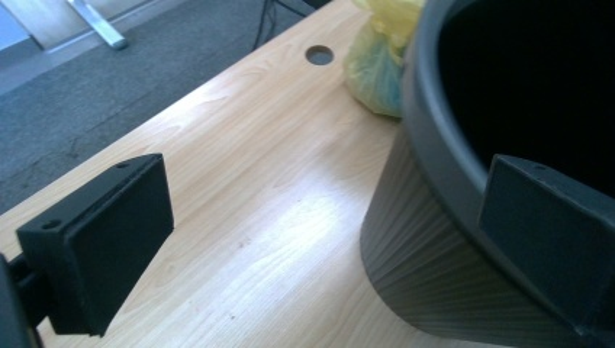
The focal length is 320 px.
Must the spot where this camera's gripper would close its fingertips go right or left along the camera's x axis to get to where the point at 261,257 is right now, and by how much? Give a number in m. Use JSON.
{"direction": "left", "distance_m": 0.063}

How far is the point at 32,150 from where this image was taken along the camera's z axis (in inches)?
44.53

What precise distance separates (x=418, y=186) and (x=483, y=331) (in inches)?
4.37

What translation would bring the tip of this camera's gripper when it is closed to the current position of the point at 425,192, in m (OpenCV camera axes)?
(0.055, 0.004, 0.059)

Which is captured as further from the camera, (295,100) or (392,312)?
(295,100)

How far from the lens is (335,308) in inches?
13.68

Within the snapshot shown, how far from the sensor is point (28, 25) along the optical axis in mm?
1426

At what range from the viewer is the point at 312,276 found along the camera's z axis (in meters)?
0.363

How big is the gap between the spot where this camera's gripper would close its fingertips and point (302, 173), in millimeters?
314

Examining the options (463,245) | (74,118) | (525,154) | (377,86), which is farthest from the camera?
(74,118)

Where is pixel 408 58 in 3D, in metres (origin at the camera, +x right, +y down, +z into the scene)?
(0.053, -0.059, 0.161)

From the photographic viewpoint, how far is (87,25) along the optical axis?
143.9 cm

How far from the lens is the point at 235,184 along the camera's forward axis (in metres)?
0.414

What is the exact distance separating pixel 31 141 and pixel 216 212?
3.893ft

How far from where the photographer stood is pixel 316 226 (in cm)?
39.1

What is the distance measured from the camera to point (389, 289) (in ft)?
1.013

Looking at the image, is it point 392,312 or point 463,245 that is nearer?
point 463,245

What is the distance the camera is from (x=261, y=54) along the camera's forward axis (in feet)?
1.737

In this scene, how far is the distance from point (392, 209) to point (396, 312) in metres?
0.165

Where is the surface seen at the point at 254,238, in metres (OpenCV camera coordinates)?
(-0.062, 0.079, 0.381)

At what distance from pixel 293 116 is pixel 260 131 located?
5.5cm

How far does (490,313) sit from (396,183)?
95 millimetres

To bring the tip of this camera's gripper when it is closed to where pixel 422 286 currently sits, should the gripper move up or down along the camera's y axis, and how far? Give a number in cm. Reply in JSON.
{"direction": "down", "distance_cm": 7.6}

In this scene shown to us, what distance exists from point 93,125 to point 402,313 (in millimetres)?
1298

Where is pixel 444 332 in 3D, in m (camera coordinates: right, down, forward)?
(0.125, 0.144, 0.281)

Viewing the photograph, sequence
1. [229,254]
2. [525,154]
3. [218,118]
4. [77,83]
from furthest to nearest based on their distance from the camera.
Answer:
[77,83], [218,118], [229,254], [525,154]

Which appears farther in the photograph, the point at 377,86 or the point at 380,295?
the point at 377,86
